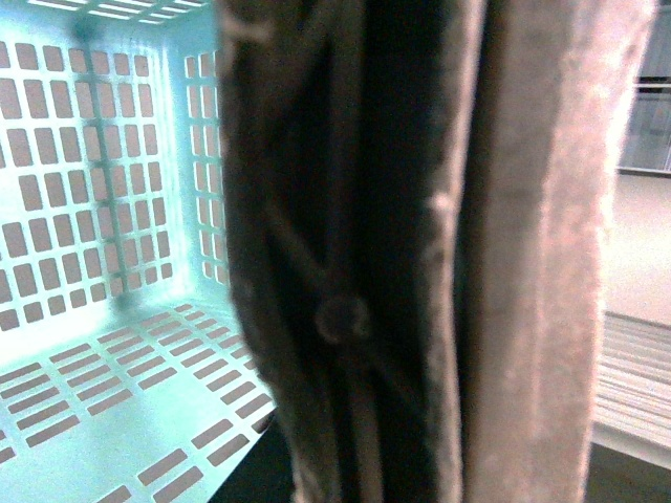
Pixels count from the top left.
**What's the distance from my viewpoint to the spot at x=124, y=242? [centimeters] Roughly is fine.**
30 centimeters

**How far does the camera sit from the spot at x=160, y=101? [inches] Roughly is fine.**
11 inches

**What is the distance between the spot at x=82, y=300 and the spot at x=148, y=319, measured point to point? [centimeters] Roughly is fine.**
5 centimeters

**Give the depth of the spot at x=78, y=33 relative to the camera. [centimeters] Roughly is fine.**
24 centimeters

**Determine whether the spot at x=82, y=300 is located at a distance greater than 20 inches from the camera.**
No

